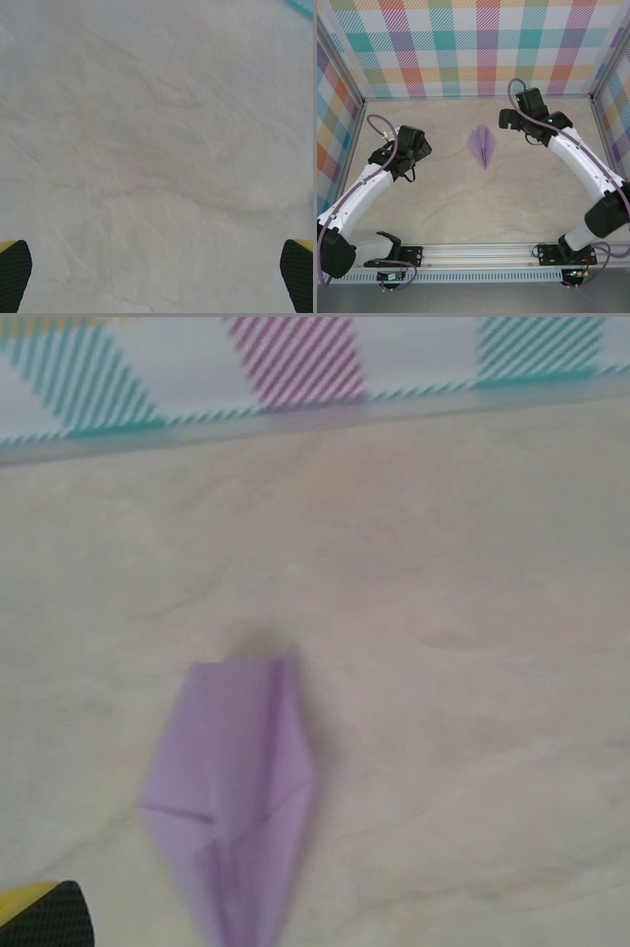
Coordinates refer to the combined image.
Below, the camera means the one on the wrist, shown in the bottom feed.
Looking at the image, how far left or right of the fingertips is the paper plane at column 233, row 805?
From here, 8.4 centimeters left.
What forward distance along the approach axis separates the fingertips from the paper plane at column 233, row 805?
22.1 centimeters.
